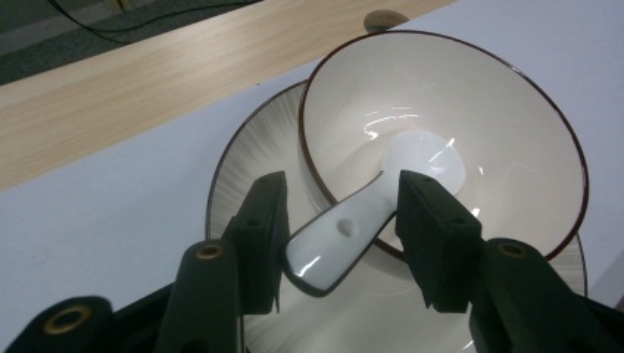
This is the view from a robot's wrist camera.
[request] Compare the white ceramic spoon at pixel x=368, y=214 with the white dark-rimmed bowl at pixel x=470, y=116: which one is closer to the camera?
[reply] The white ceramic spoon, it seems.
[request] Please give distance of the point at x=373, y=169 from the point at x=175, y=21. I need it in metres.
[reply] Looks like 1.306 m.
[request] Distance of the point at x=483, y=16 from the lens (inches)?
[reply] Roughly 11.1 in from the viewpoint.
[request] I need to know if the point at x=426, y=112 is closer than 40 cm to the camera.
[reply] Yes
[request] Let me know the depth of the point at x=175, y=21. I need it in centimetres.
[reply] Estimated at 121.0 cm.
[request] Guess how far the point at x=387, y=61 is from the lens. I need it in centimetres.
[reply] About 15.4 cm from the camera.
